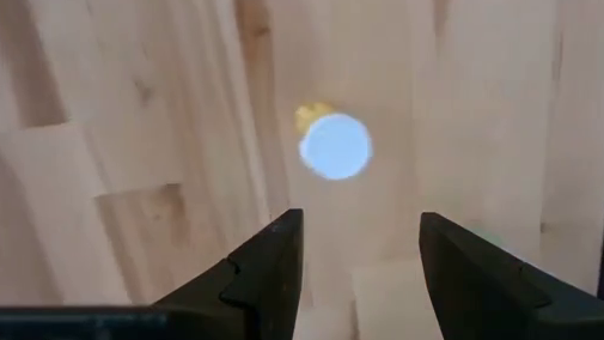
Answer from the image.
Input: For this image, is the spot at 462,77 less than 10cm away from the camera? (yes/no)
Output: no
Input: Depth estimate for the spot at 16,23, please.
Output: approximately 19.6cm
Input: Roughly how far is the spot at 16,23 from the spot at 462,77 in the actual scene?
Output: approximately 24.1cm
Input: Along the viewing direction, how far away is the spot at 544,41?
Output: approximately 23.3cm
